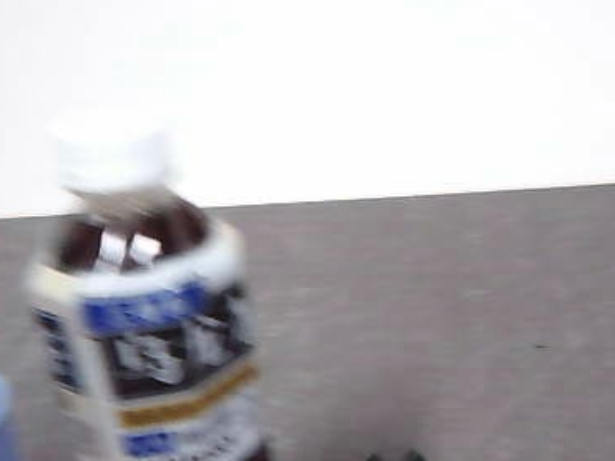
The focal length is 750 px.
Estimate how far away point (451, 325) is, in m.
0.509
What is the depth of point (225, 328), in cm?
22.7
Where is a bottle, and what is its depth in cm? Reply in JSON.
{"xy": [138, 300], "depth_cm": 20.8}
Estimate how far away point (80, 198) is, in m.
0.214
